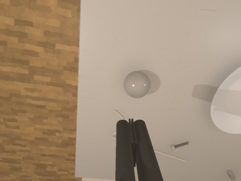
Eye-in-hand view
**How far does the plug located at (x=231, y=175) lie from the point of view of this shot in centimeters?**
40.5

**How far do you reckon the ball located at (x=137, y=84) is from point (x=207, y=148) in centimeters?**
33.3

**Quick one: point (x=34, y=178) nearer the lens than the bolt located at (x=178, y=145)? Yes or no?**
No

